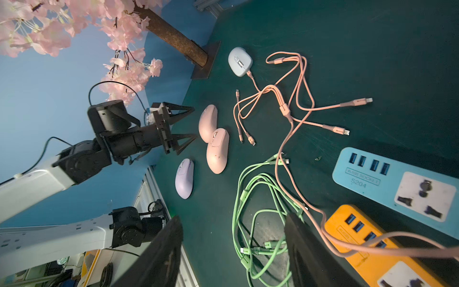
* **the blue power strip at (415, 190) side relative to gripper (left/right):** right
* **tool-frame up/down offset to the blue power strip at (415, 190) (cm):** down 3.6
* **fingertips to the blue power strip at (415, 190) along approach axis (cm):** 6.4
